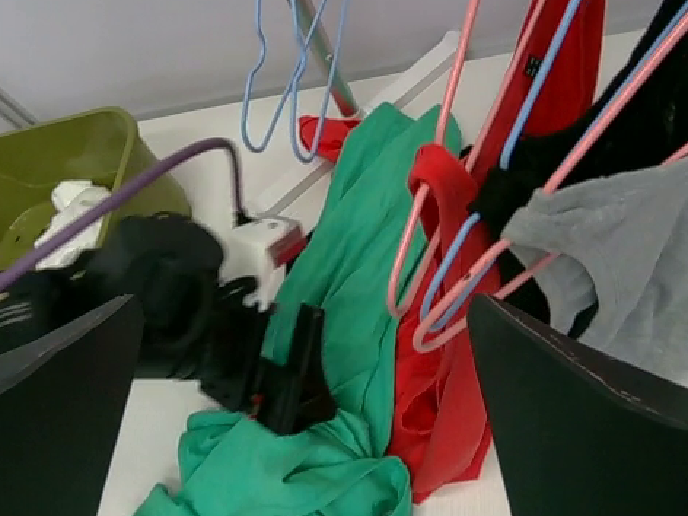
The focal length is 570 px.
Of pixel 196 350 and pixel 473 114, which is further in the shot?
pixel 473 114

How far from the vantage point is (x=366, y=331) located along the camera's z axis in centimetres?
56.2

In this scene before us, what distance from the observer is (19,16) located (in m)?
0.808

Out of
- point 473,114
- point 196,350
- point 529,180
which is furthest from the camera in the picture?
point 473,114

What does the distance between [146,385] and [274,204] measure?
0.902 ft

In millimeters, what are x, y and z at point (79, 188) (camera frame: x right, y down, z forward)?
(-387, -101, 805)

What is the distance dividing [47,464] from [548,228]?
0.670 ft

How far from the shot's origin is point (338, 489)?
47.9 centimetres

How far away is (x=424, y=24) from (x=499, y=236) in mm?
591

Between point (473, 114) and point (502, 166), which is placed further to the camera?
point (473, 114)

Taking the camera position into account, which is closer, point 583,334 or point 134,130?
point 583,334

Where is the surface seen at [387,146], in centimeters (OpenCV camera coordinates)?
(4.9, -12.8, 65.5)

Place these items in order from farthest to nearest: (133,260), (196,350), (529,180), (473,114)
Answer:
(473,114), (196,350), (133,260), (529,180)

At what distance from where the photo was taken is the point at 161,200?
0.709 m

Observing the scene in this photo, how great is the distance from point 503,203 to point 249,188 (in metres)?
0.575

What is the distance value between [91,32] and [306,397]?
0.678 m

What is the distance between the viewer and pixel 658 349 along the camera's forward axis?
1.527ft

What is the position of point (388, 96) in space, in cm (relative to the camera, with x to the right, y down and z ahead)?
(5.8, -21.3, 75.0)

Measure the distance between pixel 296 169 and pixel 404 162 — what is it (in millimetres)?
168

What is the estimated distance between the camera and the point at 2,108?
3.196 ft

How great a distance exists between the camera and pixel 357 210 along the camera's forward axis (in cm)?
62.6

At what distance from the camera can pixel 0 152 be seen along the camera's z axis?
0.787 m

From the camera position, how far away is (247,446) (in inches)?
21.49
